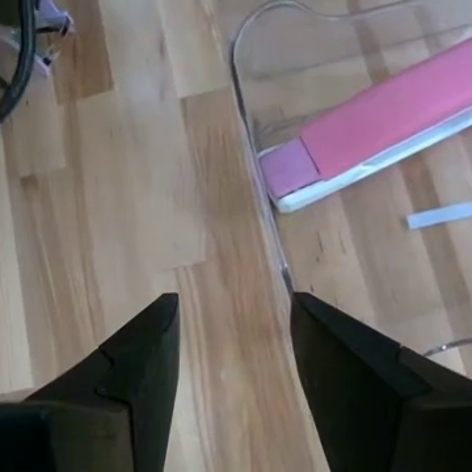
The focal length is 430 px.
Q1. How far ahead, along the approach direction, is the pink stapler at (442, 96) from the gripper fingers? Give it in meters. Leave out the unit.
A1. 0.130

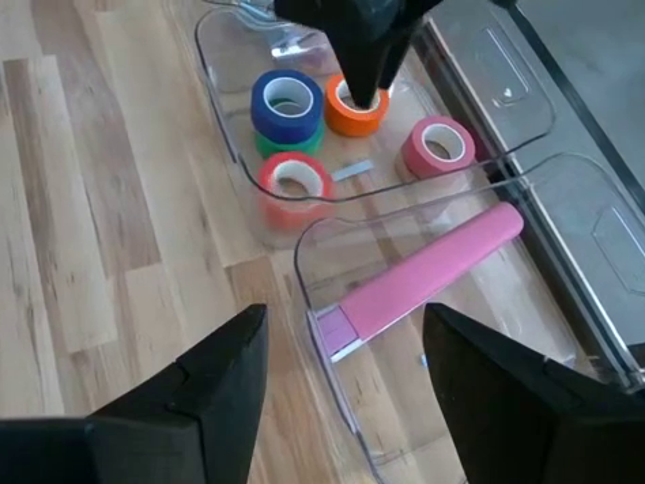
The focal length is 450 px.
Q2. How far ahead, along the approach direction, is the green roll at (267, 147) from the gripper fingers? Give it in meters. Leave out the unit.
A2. 0.300

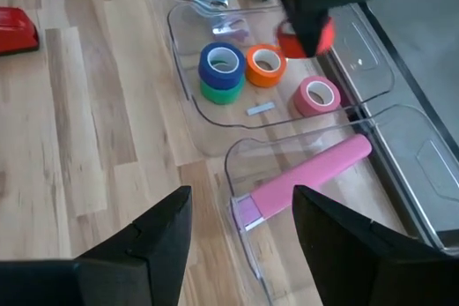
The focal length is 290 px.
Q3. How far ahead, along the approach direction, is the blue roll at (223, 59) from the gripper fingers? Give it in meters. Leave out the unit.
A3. 0.313

